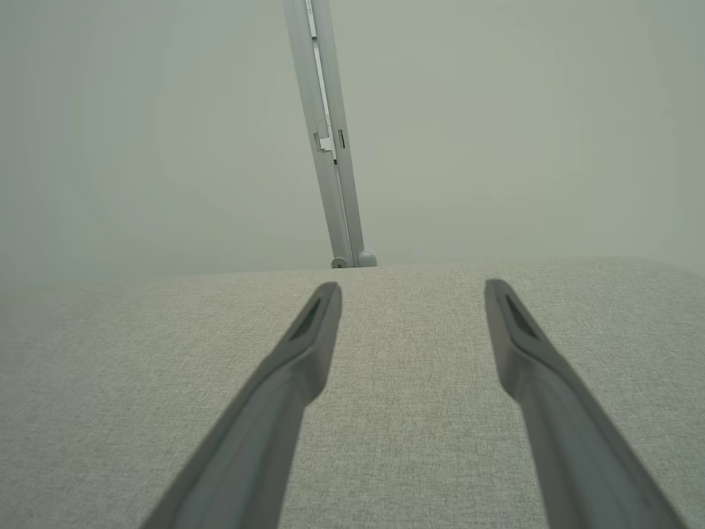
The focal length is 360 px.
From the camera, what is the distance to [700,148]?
0.576 m

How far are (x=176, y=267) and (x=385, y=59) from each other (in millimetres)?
650

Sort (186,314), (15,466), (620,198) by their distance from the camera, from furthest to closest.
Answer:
(620,198) → (186,314) → (15,466)

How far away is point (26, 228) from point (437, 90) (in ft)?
3.235

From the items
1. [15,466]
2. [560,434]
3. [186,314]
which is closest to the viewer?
[560,434]

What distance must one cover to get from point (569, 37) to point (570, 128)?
0.494ft

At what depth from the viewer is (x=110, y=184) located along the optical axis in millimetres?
827

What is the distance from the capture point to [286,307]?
0.400m

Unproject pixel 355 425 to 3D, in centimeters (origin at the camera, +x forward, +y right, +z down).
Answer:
(24.8, 0.3, 11.0)

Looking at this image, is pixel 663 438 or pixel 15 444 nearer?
pixel 663 438

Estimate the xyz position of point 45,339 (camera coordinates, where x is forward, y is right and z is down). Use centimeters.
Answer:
(41.8, -32.7, 8.0)

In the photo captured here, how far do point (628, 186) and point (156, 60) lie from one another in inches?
36.10

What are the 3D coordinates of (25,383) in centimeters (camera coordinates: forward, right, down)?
(35.2, -29.4, 10.7)

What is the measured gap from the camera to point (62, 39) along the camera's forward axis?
0.703 metres

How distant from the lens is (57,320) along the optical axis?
1.494 feet

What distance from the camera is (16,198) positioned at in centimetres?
88.6

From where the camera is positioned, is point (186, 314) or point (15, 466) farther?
point (186, 314)

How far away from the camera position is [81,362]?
1.203ft

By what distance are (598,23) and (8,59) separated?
1.084m

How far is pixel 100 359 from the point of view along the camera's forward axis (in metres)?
0.365

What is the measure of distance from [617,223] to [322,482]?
745mm

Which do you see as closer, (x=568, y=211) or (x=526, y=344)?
(x=526, y=344)

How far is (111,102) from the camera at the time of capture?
0.742 metres
